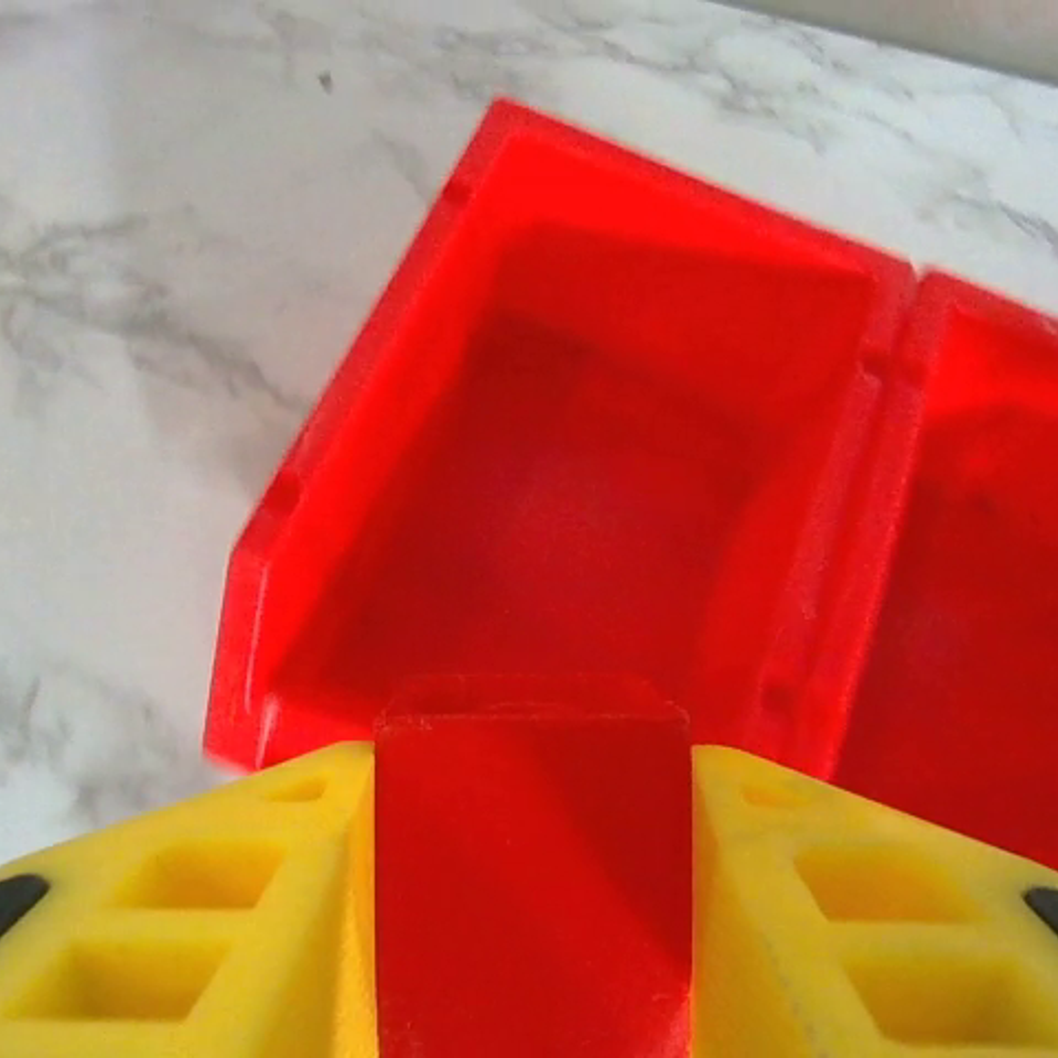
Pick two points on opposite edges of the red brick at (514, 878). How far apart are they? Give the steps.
True span ~ 3.1 cm
Opposite edges: (375, 878), (691, 878)
Span in pixels = 691 - 375 = 316 px
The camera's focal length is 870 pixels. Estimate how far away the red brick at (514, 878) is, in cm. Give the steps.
Depth = focal length * true span / span in pixels = 870 * 3.1 / 316 = 8.5 cm
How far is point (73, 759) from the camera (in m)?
0.23
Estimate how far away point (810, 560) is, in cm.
19.1
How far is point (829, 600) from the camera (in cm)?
18.7
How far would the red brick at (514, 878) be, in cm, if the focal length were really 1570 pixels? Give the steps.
Depth = focal length * true span / span in pixels = 1570 * 3.1 / 316 = 15.4 cm
